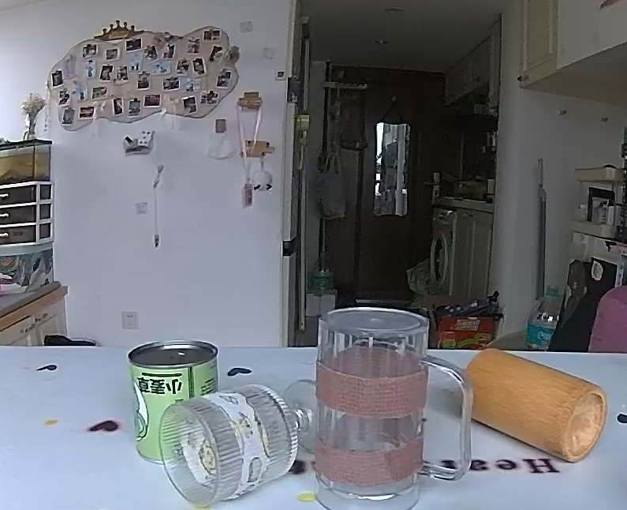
Tell me which of pixel <549, 11> and pixel <184, 261> sits nearer to the lens.
=> Pixel <549, 11>
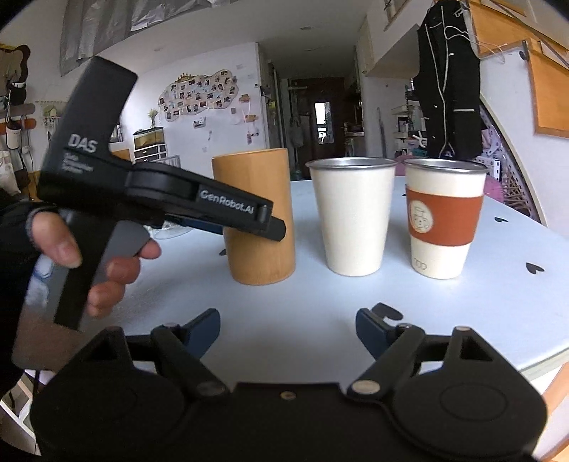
Tell me which of pixel <140, 144> and pixel <146, 421> sits nearer to the lens.
=> Pixel <146, 421>
